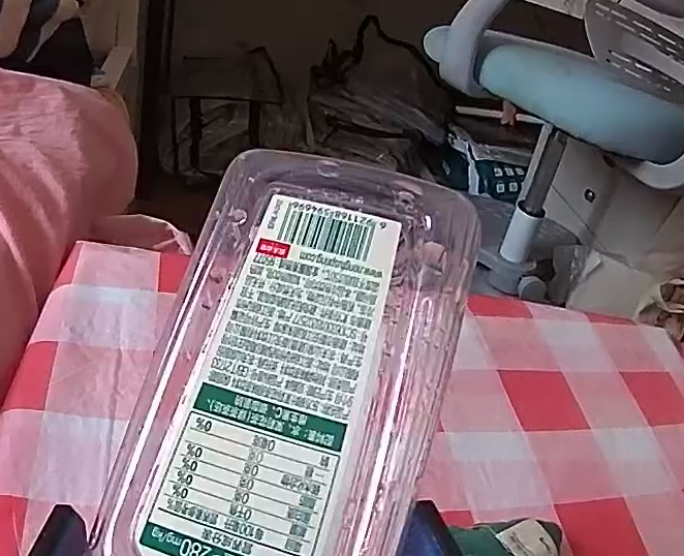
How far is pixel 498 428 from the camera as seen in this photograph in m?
0.383

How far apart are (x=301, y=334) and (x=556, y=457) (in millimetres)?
311

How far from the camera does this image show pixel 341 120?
1437mm

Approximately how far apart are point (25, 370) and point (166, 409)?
0.845 feet

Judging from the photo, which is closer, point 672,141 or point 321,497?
point 321,497

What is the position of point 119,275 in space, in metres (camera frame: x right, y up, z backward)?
(-0.148, 0.003, -0.408)

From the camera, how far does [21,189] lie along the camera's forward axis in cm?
42.5

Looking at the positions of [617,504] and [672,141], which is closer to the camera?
[617,504]

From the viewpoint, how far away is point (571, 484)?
35.8 cm

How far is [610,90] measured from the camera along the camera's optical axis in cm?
71.6

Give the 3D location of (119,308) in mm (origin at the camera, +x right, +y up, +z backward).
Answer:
(-140, -18, -384)

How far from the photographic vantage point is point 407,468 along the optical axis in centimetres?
10.9

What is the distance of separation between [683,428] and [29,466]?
1.439ft

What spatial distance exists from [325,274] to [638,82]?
76.6 centimetres

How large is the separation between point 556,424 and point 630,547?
9.8cm

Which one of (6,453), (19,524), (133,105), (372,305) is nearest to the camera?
(372,305)

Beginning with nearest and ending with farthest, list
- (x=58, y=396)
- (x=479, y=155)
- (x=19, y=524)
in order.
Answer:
(x=19, y=524), (x=58, y=396), (x=479, y=155)

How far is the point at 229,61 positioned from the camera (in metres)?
1.523

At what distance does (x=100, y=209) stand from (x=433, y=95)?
125.8 cm

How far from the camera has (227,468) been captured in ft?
0.342

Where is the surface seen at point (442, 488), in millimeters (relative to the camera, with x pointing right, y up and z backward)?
(58, -113, -334)

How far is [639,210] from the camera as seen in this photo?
1.046m
